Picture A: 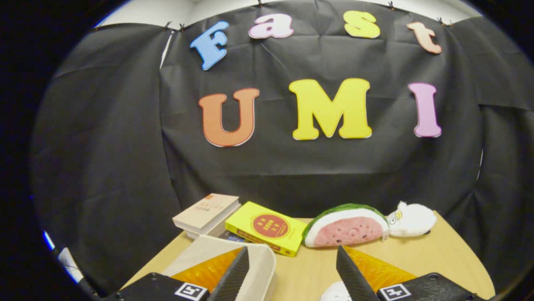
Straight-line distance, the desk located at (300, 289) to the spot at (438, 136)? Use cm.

About 90.7 cm

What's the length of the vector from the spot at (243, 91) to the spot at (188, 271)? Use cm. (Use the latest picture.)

About 83.5 cm

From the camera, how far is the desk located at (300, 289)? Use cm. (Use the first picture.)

About 31.6 cm

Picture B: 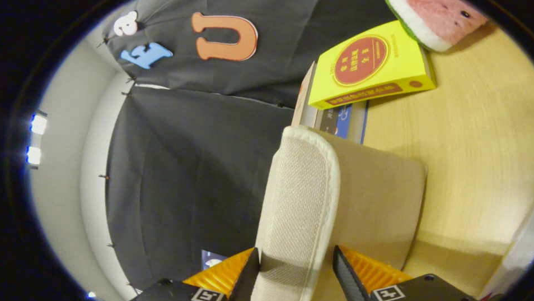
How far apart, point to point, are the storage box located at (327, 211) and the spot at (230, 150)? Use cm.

About 91.3 cm

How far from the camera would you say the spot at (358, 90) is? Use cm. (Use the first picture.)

About 66.0 cm

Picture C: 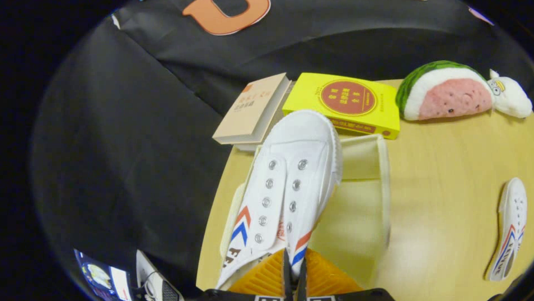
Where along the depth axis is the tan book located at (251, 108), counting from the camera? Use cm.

About 47.0 cm

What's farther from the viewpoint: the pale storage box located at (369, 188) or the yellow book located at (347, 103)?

The yellow book

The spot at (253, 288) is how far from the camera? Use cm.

About 7.1 cm

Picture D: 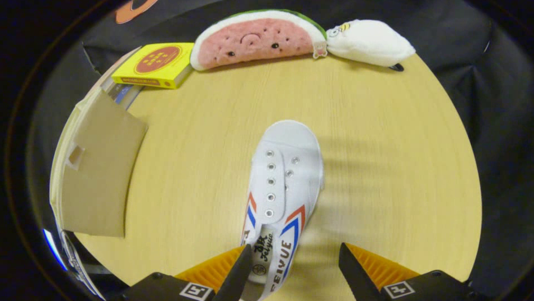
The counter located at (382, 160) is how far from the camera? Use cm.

About 22.2 cm

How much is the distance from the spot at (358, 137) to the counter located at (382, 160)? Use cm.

About 5.3 cm

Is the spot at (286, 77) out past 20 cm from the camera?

Yes

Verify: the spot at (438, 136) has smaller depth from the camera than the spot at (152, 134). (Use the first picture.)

Yes

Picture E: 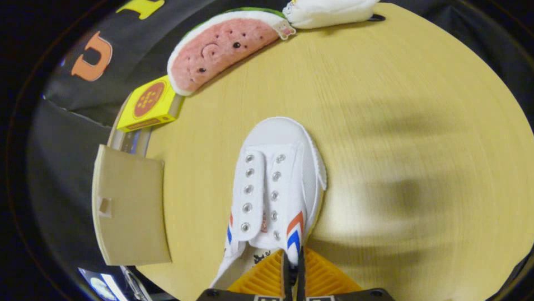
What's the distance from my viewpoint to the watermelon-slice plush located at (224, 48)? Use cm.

About 29.1 cm

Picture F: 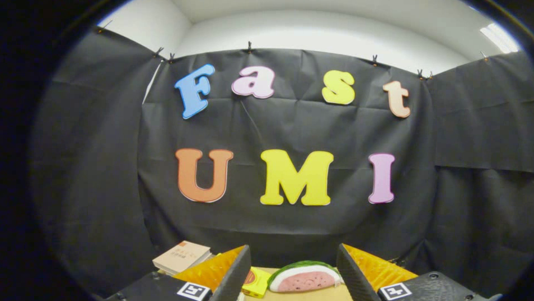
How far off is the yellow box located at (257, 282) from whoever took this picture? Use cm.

About 52.1 cm

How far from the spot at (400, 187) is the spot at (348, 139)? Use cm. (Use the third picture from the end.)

About 11.3 cm

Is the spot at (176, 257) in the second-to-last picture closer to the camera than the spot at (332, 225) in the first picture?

Yes

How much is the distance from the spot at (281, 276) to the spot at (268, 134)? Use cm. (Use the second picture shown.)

About 88.3 cm

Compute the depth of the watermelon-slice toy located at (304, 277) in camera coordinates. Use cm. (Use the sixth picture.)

About 49.7 cm

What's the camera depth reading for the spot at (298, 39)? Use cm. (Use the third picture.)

About 47.4 cm

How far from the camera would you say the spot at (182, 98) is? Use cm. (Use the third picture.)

About 75.8 cm

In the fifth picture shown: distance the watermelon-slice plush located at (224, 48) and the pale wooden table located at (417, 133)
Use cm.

About 35.4 cm

